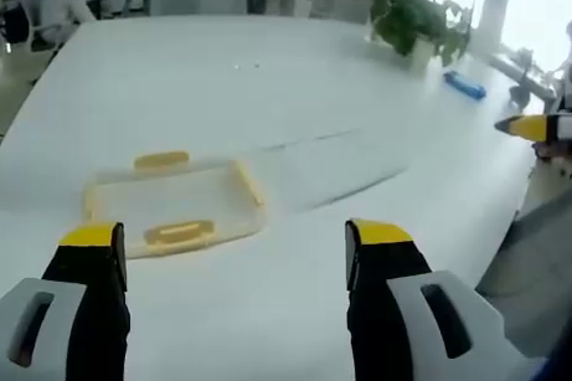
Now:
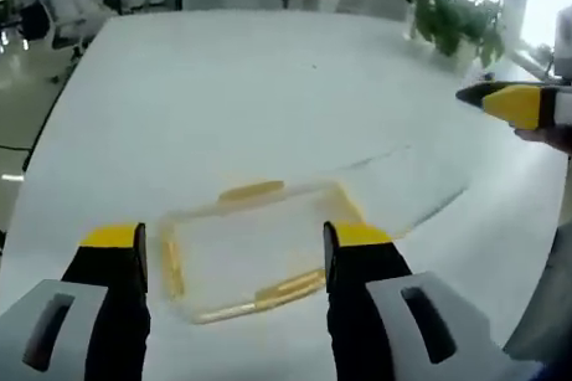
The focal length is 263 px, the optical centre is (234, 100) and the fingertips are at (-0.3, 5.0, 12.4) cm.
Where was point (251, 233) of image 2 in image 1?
[157, 195]
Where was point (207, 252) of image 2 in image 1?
[118, 206]
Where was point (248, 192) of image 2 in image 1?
[158, 162]
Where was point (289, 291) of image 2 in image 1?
[174, 238]
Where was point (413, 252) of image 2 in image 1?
[327, 224]
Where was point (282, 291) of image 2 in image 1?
[165, 236]
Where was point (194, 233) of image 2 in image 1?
[111, 192]
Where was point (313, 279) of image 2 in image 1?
[194, 231]
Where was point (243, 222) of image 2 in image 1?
[153, 186]
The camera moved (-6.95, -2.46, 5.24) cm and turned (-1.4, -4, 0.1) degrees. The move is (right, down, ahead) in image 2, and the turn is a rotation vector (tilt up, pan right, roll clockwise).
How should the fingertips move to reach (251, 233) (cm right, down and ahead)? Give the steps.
Match in image 1: (157, 195)
Lens distortion: too large to triangulate
Depth by eye ~ 21.2 cm
Right of the camera ~ 1.5 cm
Down from the camera ~ 11.8 cm
Offset = (right, down, depth) - fingertips = (1.5, 11.8, 21.2) - (-0.3, 5.0, 12.4) = (1.8, 6.8, 8.8) cm
Between the fingers? no
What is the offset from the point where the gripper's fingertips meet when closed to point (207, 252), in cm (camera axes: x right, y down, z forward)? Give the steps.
Match in image 1: (118, 206)
Lens distortion: too large to triangulate
Depth by eye ~ 19.3 cm
Right of the camera ~ -2.2 cm
Down from the camera ~ 12.7 cm
Offset = (right, down, depth) - fingertips = (-2.2, 12.7, 19.3) - (-0.3, 5.0, 12.4) = (-1.9, 7.7, 6.9) cm
Between the fingers? no
